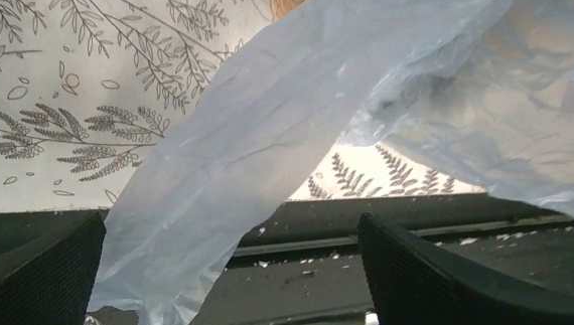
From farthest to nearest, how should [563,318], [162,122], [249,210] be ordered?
[162,122] → [249,210] → [563,318]

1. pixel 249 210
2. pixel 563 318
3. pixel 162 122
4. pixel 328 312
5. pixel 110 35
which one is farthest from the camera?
pixel 328 312

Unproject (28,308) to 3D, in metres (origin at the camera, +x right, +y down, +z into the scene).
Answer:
(-0.057, 0.032, 0.089)

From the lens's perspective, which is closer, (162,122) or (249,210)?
(249,210)

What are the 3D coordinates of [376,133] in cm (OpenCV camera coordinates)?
(4.4, -1.5, 22.7)

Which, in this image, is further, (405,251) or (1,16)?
(1,16)

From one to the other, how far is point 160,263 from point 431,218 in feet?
0.701

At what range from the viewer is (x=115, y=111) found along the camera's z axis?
196mm

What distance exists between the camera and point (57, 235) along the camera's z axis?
0.360 ft

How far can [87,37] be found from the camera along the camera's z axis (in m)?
0.181

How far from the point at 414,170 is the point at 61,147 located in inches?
8.24

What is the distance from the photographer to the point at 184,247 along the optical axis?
155 millimetres

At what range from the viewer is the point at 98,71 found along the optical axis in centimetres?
18.7

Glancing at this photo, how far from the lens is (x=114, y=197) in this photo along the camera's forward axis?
8.15 inches

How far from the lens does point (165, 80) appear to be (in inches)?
7.96

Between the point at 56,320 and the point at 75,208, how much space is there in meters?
0.108

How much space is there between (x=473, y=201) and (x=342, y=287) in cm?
11.5

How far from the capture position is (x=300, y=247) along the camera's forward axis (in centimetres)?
26.8

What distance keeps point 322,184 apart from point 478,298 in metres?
0.181

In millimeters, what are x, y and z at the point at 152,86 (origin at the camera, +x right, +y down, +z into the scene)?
(-64, -36, 200)

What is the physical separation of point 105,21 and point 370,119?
13.5cm

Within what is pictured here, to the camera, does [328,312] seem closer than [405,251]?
No

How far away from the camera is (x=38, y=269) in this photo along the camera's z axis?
0.094 meters
